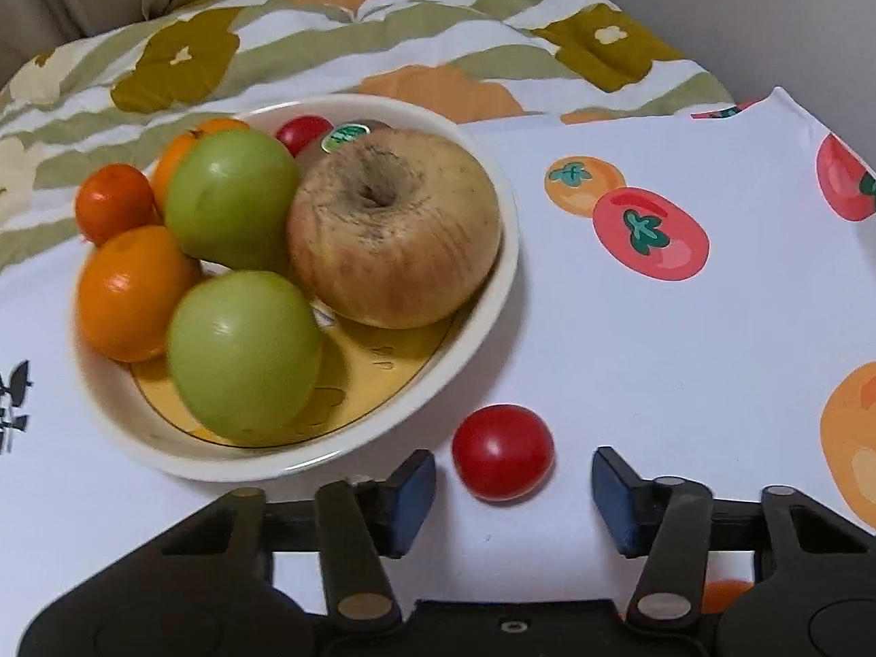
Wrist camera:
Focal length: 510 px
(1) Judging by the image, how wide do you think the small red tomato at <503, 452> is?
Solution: About 3.3 centimeters.
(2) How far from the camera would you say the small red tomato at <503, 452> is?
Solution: About 15.4 centimeters.
